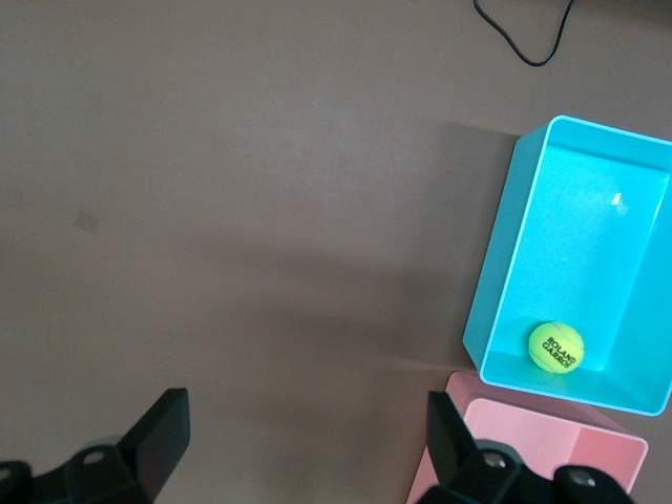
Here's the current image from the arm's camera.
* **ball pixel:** (557, 345)
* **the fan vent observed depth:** Not in this picture.
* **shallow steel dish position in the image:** Not found.
